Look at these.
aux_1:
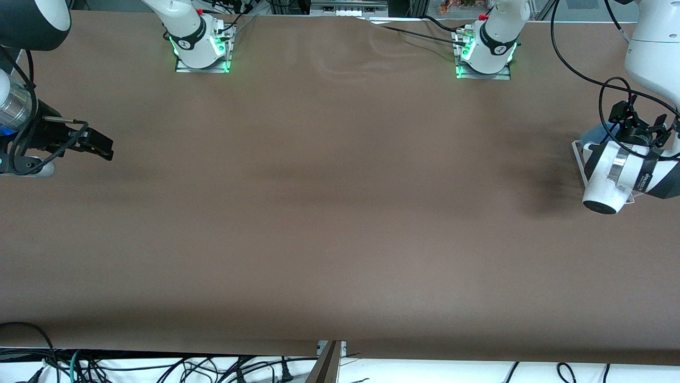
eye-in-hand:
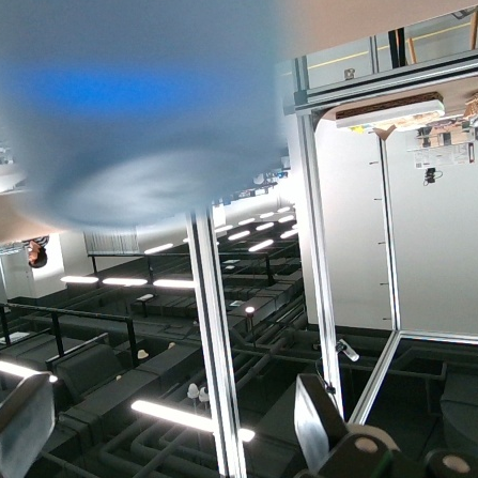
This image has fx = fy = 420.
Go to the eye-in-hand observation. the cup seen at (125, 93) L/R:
Left
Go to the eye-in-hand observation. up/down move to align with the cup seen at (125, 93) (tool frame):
Up 107 mm
